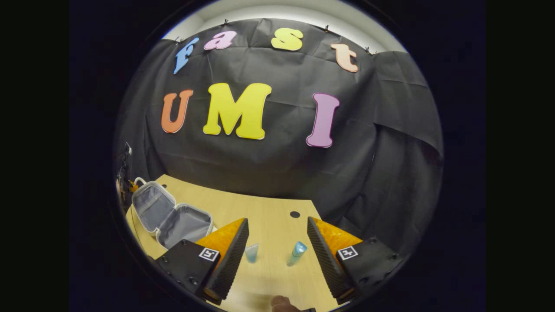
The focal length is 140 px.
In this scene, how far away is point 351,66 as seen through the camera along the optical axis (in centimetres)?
58.1

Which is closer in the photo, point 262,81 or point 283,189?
point 262,81

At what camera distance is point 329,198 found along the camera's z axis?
83.0cm

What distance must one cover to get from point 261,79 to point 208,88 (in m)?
0.314

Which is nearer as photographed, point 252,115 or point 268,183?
point 252,115

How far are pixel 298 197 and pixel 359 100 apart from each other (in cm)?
79.2

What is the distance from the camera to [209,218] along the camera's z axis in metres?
0.468

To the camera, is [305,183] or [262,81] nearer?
[262,81]

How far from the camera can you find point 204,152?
0.701 m

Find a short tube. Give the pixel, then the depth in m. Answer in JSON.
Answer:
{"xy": [251, 252], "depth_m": 0.309}

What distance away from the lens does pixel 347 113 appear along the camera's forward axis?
0.673 metres

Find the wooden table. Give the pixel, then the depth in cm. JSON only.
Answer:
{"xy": [269, 208], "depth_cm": 67.7}

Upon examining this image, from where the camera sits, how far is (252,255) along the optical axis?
319mm

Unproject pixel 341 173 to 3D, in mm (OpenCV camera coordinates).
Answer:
(389, 106, 788)

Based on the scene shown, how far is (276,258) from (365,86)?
1.152 meters

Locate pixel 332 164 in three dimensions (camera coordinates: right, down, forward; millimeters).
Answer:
(315, 42, 762)

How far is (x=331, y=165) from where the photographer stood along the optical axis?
2.496 ft

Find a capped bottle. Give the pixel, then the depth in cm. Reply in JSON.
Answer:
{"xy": [296, 254], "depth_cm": 29.4}

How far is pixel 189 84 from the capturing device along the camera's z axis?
0.592 metres

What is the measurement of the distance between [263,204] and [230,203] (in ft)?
0.604
